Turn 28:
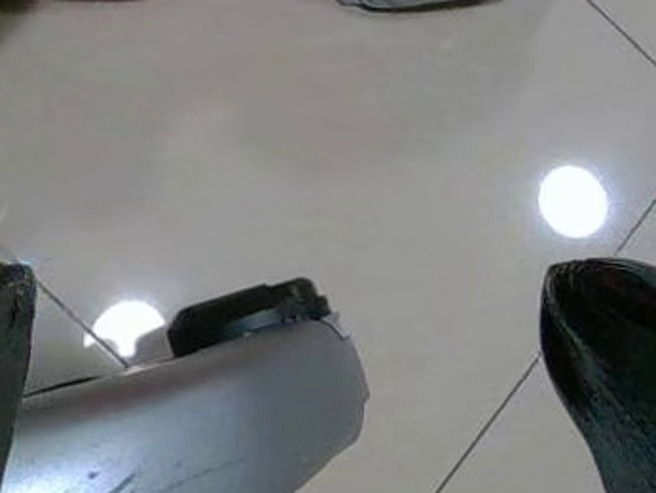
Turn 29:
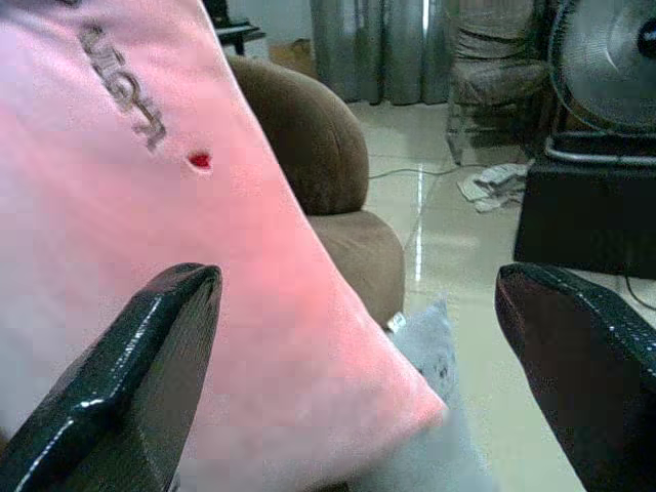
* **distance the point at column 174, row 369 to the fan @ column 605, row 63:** 1.267 meters
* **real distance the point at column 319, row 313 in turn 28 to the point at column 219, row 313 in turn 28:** 0.048 meters
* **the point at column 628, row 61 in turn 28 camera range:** 0.816 meters
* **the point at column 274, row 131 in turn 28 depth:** 0.688 meters
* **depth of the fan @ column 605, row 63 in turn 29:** 1.017 meters
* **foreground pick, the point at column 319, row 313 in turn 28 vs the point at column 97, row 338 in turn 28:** the point at column 319, row 313 in turn 28
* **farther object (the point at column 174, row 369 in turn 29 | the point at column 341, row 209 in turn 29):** the point at column 341, row 209 in turn 29
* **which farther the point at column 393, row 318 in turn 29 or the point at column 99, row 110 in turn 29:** the point at column 393, row 318 in turn 29
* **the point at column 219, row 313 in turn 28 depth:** 0.338 meters
